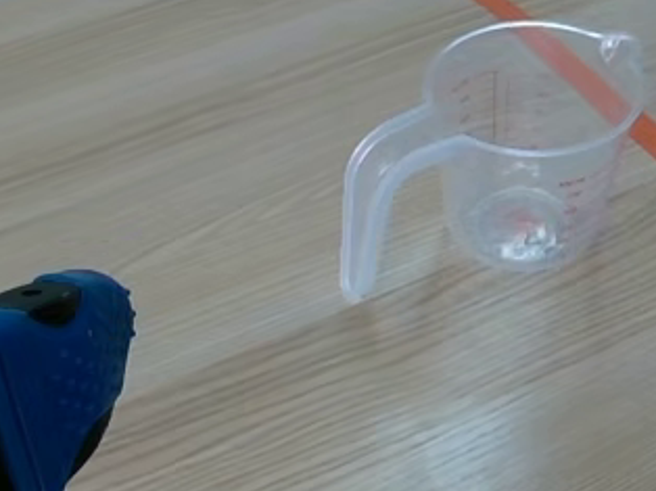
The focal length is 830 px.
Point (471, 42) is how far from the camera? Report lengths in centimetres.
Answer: Its depth is about 38.1 centimetres.
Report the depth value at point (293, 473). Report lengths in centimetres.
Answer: It's 33.2 centimetres away.
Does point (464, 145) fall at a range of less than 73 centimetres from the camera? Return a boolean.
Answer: true
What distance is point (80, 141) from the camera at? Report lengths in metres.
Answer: Maybe 0.500 metres.
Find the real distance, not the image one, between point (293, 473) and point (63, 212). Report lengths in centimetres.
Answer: I get 21.1 centimetres.
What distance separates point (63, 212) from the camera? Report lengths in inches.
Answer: Roughly 18.0 inches.
